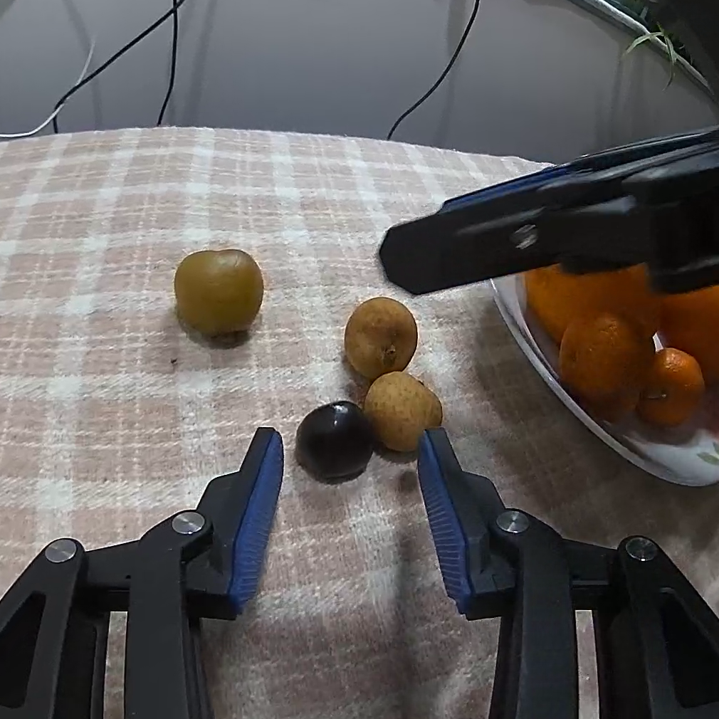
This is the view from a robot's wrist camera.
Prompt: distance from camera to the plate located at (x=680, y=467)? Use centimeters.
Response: 13.4

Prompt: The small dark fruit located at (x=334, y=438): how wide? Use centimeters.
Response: 2.5

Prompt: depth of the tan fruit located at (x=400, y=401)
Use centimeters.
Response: 13.5

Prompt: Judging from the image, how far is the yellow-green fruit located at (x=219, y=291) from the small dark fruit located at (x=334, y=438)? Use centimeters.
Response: 6.3

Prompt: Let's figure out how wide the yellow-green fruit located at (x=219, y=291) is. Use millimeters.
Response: 32

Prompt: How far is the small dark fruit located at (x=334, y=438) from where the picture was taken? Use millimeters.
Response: 126

